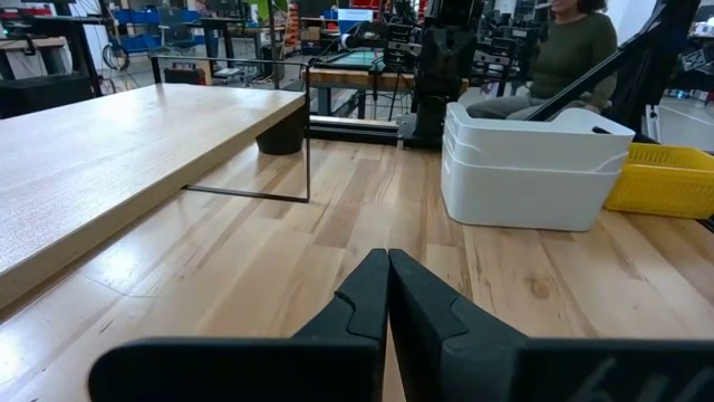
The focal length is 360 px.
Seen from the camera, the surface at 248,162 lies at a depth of 24.8 inches.
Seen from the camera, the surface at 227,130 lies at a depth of 11.2 inches.
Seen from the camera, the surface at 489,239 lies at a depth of 16.8 inches.
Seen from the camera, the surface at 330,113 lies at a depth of 72.7 inches.
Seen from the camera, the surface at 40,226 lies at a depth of 6.0 inches.
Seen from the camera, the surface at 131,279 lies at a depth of 13.6 inches.
